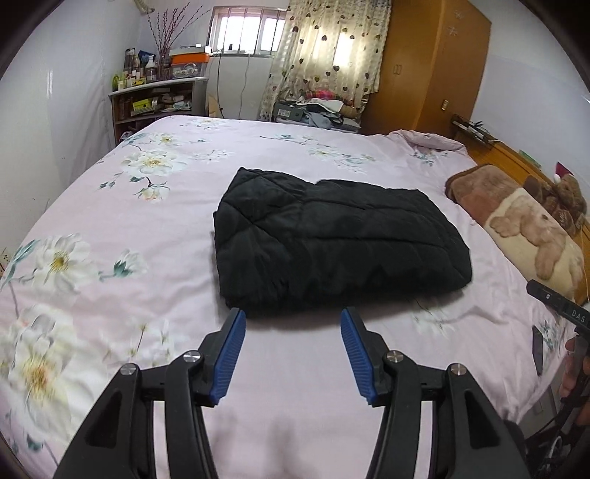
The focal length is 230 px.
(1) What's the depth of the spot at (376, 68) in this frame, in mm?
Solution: About 1347 millimetres.
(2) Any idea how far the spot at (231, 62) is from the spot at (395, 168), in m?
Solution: About 1.587 metres.
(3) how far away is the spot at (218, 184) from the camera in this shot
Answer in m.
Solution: About 0.504 metres.
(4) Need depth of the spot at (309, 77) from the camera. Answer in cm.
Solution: About 148.1 centimetres.
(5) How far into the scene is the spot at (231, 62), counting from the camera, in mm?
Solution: About 1321 millimetres.
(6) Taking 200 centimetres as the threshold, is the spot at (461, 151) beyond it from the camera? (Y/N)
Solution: N.
